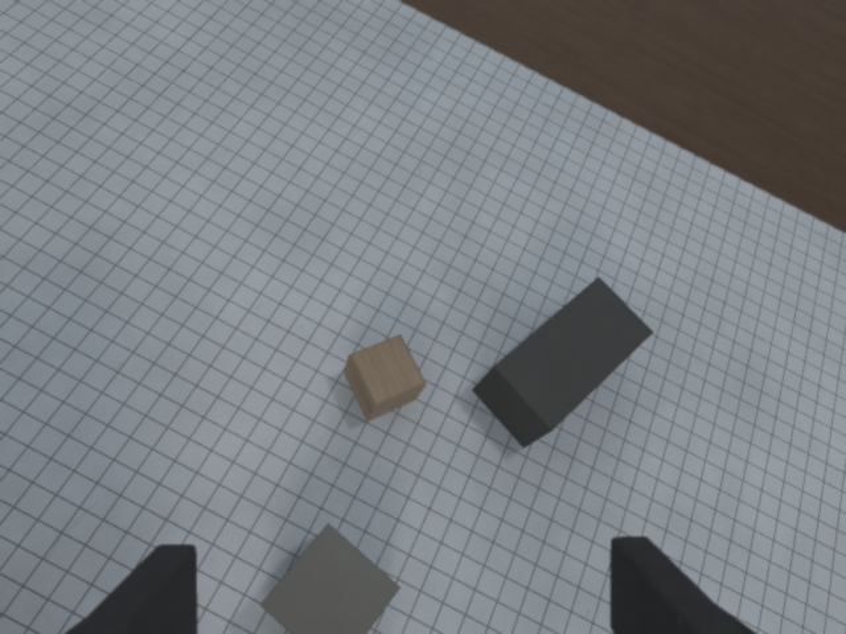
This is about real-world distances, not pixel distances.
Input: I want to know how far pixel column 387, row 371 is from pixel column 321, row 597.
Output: 4.0 inches
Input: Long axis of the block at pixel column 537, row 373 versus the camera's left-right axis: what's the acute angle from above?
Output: 42°
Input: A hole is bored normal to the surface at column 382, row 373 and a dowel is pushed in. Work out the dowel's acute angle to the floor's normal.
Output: 0°
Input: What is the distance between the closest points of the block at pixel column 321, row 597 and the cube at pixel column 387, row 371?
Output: 2.2 inches
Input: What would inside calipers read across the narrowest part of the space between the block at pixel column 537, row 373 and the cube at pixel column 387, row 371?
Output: 1.2 inches
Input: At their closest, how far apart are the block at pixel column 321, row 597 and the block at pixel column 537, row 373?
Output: 3.8 inches
